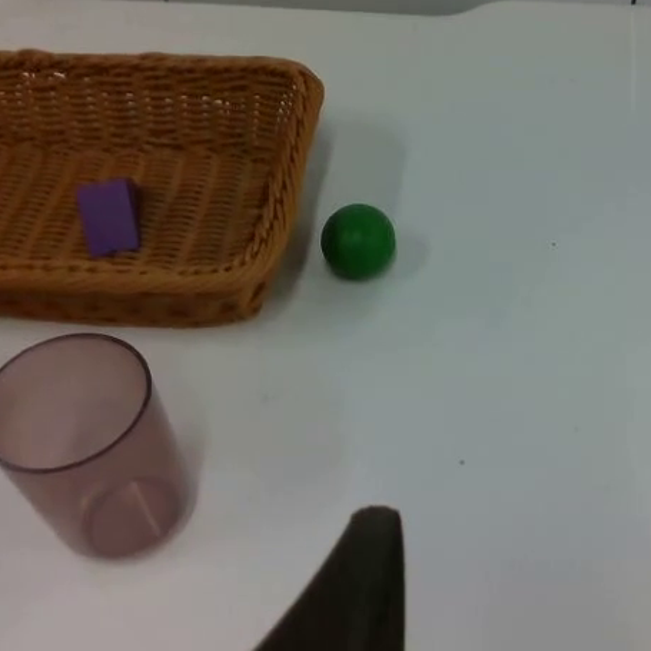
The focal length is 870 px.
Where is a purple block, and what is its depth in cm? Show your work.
Pixel: (109, 215)
Opposite edges: (105, 181), (114, 254)
Apparent span = sqrt((114 - 105)**2 + (254 - 181)**2) = 74 px
Actual span ~ 4.3 cm
Distance = focal length * actual span / apparent span = 870 * 4.3 / 74 = 50.6 cm
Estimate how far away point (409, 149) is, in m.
0.61
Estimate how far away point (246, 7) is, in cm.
73.9
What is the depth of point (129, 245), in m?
0.52
